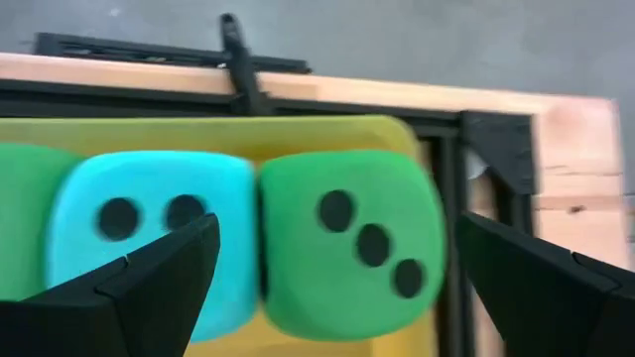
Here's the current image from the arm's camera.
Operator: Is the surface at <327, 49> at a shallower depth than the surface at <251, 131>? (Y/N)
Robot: N
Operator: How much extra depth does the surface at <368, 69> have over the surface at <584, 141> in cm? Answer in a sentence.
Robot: The front-to-back separation from the surface at <584, 141> back to the surface at <368, 69> is 89.7 cm.
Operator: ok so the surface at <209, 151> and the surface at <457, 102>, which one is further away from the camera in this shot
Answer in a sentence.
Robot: Of the surface at <209, 151> and the surface at <457, 102>, the one farther from the camera is the surface at <457, 102>.
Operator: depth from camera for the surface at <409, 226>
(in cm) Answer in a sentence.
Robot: The camera depth at the surface at <409, 226> is 14.2 cm.
